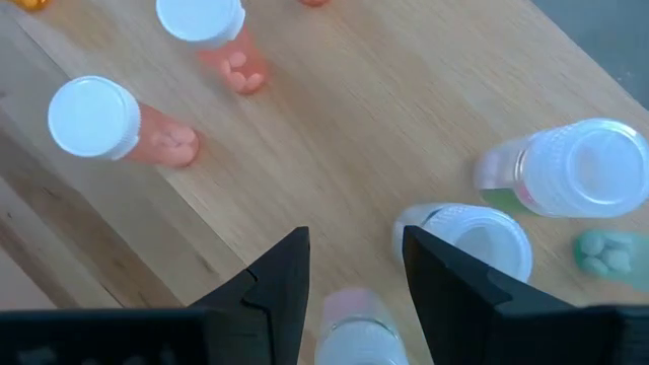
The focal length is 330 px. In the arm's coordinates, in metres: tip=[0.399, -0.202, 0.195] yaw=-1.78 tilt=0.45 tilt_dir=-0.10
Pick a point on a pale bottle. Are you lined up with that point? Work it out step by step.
Pale bottle: at (354, 330)
Where the gripper would land: (357, 231)
Offset right in the image ~ -0.003 m
Offset up in the image ~ -0.029 m
Image right, in the arm's axes = (cos(yaw), sin(yaw)) = (cos(-1.78), sin(-1.78)) = (-0.208, -0.978)
Image up, in the arm's axes = (-sin(yaw), cos(yaw)) = (0.978, -0.208)
Move = offset right * image right + offset up * image up = -0.003 * (-0.208, -0.978) + (-0.029) * (0.978, -0.208) = (-0.028, 0.009) m
Goal = tip + move = (0.399, -0.202) + (-0.028, 0.009) = (0.371, -0.193) m
Length of the move = sqrt((-0.028)**2 + 0.009**2) = 0.029 m
Lined up (within 0.02 m)? 0.029 >= 0.02, so no
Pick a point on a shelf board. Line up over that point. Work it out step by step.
Shelf board: at (335, 132)
Where the gripper would land: (357, 231)
Offset right in the image ~ -0.011 m
Offset up in the image ~ 0.049 m
Image right, in the arm's axes = (cos(yaw), sin(yaw)) = (cos(-1.78), sin(-1.78)) = (-0.208, -0.978)
Image up, in the arm's axes = (-sin(yaw), cos(yaw)) = (0.978, -0.208)
Move = offset right * image right + offset up * image up = -0.011 * (-0.208, -0.978) + 0.049 * (0.978, -0.208) = (0.050, 0.001) m
Goal = tip + move = (0.399, -0.202) + (0.050, 0.001) = (0.449, -0.201) m
Length of the move = sqrt(0.050**2 + 0.001**2) = 0.050 m
Lined up before moving (within 0.02 m)? 0.050 >= 0.02, so no
